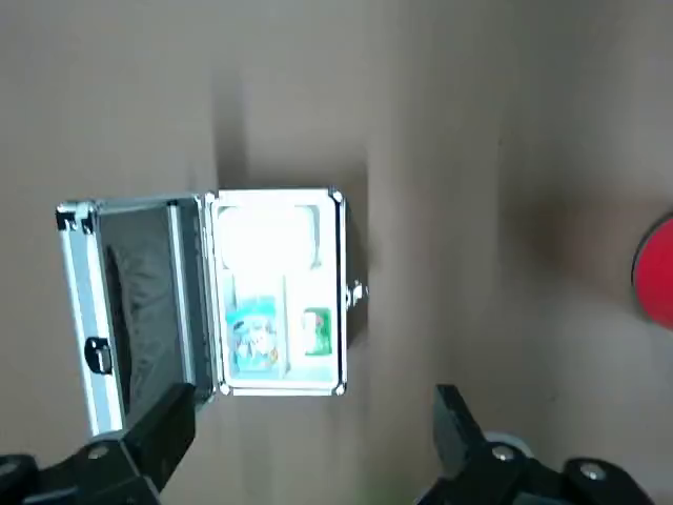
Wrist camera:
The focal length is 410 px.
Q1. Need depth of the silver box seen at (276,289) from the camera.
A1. About 51.8 centimeters.

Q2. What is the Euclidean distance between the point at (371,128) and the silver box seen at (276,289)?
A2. About 25.5 centimeters, straight-line.

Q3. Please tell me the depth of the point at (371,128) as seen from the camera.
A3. It's 56.1 centimeters away.

